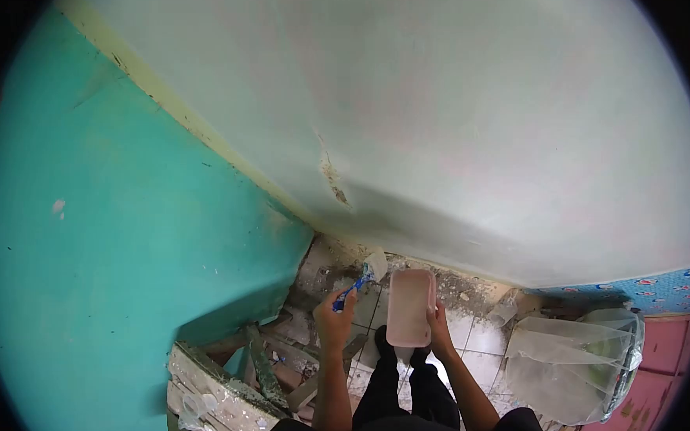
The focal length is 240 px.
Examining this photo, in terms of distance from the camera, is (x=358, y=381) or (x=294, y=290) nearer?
(x=358, y=381)

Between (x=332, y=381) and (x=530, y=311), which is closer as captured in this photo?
(x=332, y=381)

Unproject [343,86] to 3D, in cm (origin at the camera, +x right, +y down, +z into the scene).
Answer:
(-0.2, -16.5, 27.8)

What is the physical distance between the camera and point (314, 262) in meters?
1.485

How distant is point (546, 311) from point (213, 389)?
178.8 centimetres

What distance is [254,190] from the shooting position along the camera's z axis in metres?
0.831

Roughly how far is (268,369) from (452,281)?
43.64 inches

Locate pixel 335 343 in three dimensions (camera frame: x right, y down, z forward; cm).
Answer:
(-1.9, 24.3, 41.1)

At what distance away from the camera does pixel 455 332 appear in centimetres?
118.6

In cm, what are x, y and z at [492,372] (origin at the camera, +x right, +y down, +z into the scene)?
(93.2, 96.0, 105.9)

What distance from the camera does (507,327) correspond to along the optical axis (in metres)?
1.129

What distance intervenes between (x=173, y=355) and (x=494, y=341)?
63.82 inches

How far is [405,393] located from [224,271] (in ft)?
4.034

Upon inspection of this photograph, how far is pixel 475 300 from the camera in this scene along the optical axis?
4.045 feet

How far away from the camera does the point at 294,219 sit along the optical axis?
3.841 ft

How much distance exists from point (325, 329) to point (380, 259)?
0.648 ft

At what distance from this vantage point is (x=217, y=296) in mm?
801

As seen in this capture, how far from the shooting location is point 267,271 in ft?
3.626

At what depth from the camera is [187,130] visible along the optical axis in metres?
0.482

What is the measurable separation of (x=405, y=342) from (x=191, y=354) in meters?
0.619
